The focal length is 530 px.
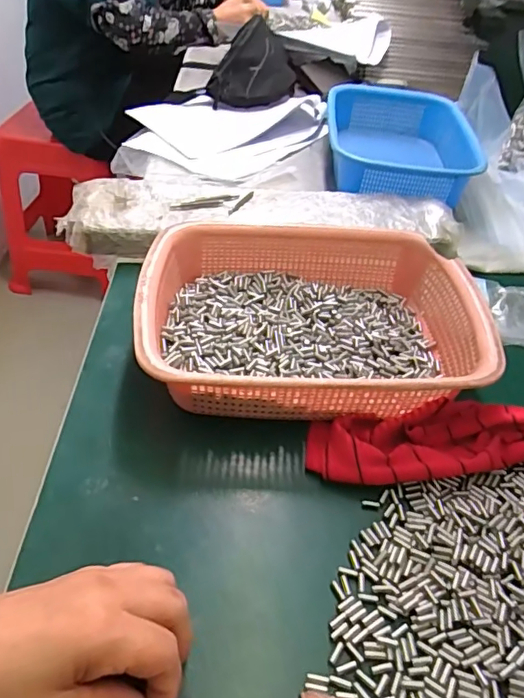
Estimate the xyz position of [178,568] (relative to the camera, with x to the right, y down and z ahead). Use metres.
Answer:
(-0.056, 0.148, 0.355)

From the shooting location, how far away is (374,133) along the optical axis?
897 millimetres

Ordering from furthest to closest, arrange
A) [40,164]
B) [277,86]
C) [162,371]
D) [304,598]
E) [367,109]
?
[40,164]
[277,86]
[367,109]
[162,371]
[304,598]

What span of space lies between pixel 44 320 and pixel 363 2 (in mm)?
1233

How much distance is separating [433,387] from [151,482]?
8.81 inches

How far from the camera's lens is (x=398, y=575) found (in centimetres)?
35.6

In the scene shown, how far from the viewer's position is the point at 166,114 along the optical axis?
92.9 centimetres

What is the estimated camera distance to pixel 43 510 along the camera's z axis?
0.37 m

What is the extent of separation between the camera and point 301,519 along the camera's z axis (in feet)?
1.27

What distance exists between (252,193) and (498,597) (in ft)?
1.60

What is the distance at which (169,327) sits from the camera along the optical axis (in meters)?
0.46

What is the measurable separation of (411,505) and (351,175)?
0.46 metres

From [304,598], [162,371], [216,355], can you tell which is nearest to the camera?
[304,598]

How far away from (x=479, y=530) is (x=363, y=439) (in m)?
0.10

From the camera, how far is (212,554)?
363 millimetres

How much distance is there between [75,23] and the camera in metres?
1.14

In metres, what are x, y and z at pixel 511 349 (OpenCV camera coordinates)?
(0.256, 0.000, 0.538)

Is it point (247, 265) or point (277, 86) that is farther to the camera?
point (277, 86)

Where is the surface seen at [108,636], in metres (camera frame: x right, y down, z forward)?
(-0.074, 0.139, 0.254)

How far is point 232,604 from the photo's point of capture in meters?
0.34

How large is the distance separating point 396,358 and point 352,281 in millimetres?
122

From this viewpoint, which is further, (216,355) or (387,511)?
(216,355)

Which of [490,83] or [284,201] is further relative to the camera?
[490,83]
